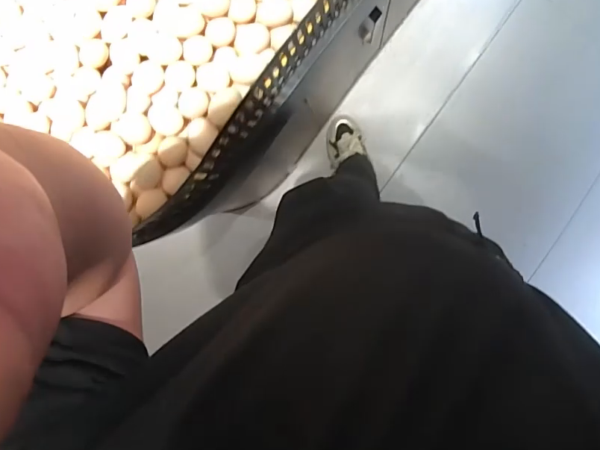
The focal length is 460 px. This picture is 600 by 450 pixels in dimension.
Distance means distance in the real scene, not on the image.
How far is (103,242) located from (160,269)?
133.6 cm

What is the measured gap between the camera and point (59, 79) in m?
0.586

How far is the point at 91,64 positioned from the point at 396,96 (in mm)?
1065

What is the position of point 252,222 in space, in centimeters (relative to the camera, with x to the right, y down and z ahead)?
(-16.7, -0.9, 162.3)

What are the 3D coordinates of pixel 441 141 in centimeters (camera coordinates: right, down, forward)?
(44.4, -26.3, 138.6)

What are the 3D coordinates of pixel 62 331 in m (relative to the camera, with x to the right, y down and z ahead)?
(-0.131, 0.058, 0.223)

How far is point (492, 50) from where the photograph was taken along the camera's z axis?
1.337 m

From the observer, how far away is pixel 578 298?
135.3cm

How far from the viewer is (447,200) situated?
141.8 cm

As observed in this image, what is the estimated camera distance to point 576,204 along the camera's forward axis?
134.0 centimetres

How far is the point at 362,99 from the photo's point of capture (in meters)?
1.470

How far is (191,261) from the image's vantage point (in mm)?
1541

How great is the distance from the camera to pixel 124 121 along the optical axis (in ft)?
1.937

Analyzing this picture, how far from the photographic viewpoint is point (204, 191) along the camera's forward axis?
0.690 m

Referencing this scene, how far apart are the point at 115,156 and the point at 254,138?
224 millimetres

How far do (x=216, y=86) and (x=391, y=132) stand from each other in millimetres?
941
